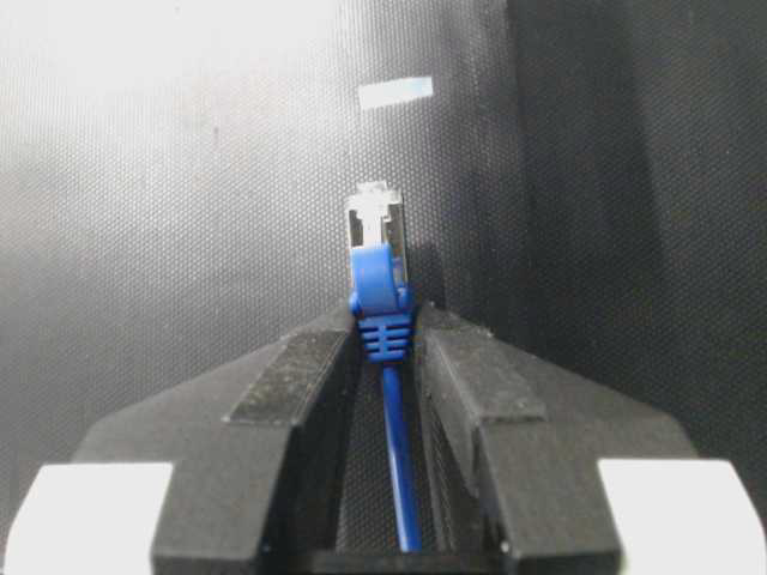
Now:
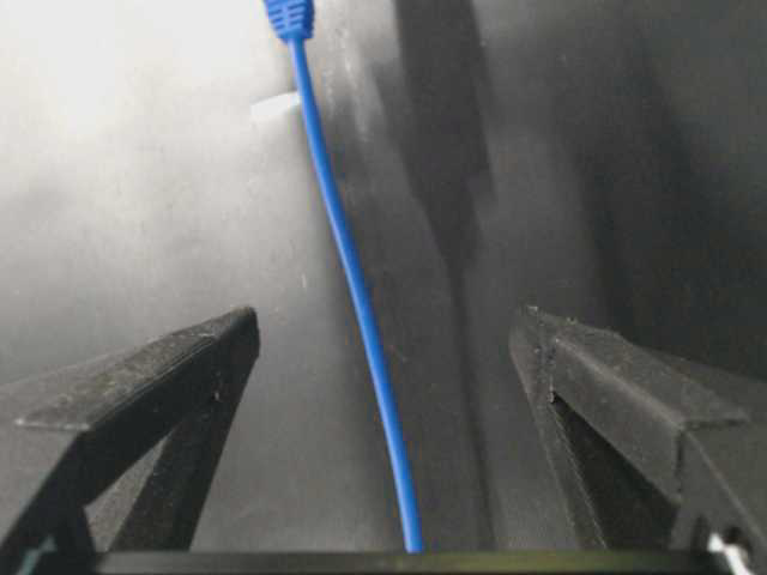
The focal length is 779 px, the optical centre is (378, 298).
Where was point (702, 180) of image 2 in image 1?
out of view
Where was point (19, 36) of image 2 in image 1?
out of view
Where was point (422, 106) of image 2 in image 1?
[625, 134]
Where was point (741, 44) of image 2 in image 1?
out of view
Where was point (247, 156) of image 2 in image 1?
[344, 166]
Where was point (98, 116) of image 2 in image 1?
[125, 68]
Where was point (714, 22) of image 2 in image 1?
out of view
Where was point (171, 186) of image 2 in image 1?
[222, 192]
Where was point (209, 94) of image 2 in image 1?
[296, 61]
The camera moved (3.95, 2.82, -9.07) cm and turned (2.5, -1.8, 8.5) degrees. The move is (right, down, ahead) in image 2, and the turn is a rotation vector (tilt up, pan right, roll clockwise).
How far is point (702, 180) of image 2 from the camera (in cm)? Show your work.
Same point in image 1: out of view, so can't triangulate
Estimated depth ≈ 23.8 cm
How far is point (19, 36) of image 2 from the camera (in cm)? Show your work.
Same point in image 1: out of view, so can't triangulate
Estimated depth ≈ 30.1 cm
